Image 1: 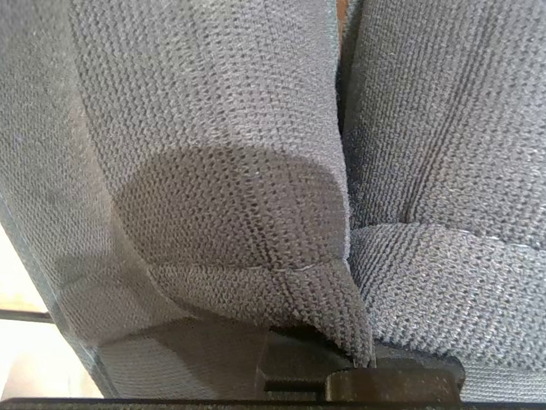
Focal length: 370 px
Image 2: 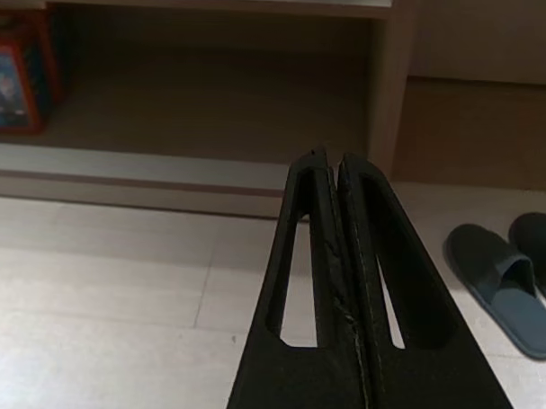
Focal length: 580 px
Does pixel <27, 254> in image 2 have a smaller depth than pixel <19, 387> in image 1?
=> no
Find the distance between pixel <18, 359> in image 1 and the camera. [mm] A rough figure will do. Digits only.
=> 397
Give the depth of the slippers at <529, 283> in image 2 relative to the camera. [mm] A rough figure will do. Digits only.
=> 930
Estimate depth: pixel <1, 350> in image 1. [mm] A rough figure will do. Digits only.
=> 400
